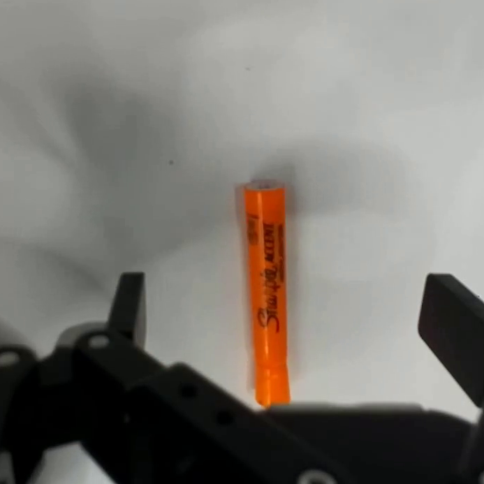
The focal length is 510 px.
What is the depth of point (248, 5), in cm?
21.5
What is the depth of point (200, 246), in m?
0.251
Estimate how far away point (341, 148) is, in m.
0.237
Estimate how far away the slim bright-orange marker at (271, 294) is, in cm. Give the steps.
Real size ≈ 1.8 cm
Opposite edges: (248, 295), (286, 294)
Apparent size = √((286 - 248)² + (295 - 294)²) = 38 px
Depth = focal length × real size / apparent size = 510 × 1.8 / 38 = 24.2 cm
